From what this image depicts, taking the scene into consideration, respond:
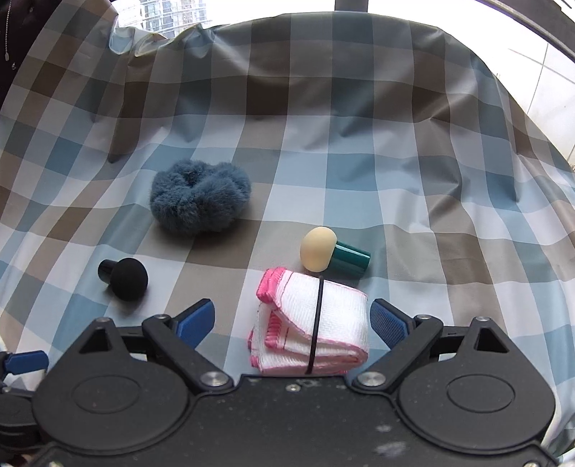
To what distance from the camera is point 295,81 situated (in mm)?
347

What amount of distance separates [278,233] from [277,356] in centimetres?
13.8

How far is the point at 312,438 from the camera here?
0.043 meters

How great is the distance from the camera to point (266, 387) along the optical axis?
58 millimetres

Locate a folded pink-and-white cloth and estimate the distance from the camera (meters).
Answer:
(316, 323), 0.151 meters

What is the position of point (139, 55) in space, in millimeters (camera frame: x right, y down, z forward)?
(-254, -301, 314)

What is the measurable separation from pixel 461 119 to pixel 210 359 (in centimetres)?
43.7

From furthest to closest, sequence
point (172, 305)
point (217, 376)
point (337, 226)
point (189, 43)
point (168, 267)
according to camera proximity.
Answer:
point (189, 43) → point (337, 226) → point (168, 267) → point (172, 305) → point (217, 376)

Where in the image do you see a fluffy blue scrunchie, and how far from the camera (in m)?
(199, 200), 0.236 m

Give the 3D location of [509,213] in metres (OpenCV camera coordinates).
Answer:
(0.304, -0.033, 0.289)

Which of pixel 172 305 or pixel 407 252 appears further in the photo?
pixel 407 252

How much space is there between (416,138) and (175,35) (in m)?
0.425

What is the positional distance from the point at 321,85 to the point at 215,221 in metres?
0.255

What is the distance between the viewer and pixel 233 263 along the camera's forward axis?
239 millimetres

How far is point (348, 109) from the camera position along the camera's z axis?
0.348m

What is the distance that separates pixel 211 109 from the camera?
1.221 feet

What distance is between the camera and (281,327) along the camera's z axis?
152mm

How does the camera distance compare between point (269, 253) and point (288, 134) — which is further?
point (288, 134)

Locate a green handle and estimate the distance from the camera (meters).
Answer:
[352, 257], 0.213 meters

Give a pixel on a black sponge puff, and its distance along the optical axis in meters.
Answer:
[124, 274], 0.192 meters

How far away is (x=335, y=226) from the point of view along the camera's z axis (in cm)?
27.0
